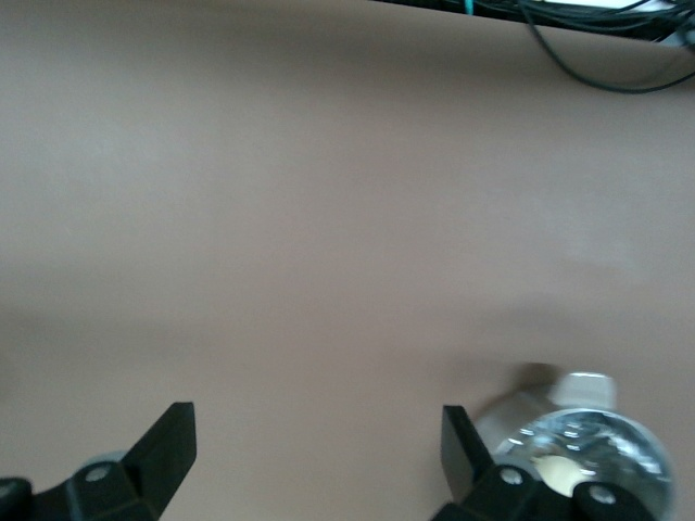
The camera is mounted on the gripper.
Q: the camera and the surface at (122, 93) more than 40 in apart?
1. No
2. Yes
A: 1. No
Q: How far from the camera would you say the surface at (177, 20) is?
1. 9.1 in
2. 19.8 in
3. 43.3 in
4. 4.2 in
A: 2. 19.8 in
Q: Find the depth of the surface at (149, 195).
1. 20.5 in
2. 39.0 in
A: 1. 20.5 in
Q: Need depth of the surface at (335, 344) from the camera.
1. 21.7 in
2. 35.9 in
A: 1. 21.7 in
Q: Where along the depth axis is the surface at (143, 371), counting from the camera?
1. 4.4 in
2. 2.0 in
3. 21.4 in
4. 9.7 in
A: 3. 21.4 in
